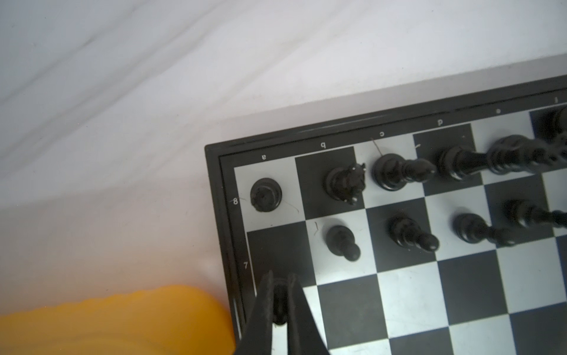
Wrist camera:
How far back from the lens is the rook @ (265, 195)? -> 109 millimeters
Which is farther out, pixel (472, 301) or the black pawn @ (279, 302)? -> pixel (472, 301)
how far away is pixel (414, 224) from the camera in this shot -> 110 millimeters
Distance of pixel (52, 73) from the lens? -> 139 millimeters
